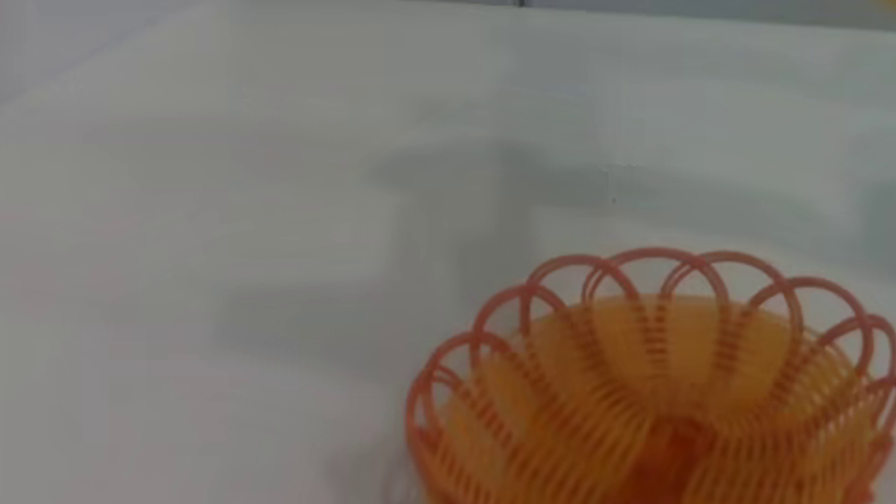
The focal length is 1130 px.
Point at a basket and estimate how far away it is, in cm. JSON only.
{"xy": [635, 452], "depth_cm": 35.7}
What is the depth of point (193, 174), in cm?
59.3
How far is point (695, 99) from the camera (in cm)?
67.0
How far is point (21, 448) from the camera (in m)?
0.384
